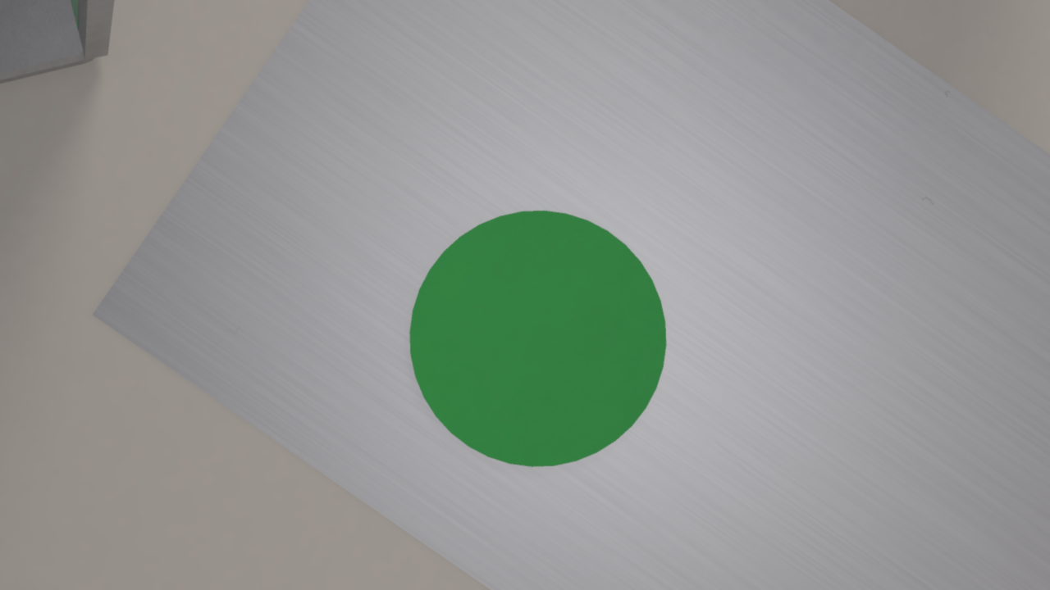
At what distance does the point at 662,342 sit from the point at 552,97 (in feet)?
0.311

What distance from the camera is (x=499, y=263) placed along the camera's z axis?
0.654 metres

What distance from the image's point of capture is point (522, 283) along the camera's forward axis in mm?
654

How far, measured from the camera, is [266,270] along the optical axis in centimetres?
65.8

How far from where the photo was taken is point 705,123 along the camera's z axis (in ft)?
2.156

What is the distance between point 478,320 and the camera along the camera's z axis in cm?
65.5

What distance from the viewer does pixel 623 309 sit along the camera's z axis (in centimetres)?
65.5

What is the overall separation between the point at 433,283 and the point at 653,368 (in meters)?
0.083

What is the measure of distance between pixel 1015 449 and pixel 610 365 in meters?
0.147

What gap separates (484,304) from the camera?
65.5 cm

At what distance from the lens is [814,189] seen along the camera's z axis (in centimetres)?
65.8

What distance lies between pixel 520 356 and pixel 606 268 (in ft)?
0.142

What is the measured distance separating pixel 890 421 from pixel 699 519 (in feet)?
0.249

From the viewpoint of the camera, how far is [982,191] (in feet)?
2.158

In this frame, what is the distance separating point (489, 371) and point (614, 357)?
0.146ft

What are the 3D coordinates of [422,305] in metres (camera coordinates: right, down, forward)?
(-0.036, 0.004, 0.655)

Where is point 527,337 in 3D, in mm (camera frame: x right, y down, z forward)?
(1, 15, 655)

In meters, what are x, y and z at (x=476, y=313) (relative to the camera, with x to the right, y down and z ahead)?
(-0.017, 0.006, 0.655)
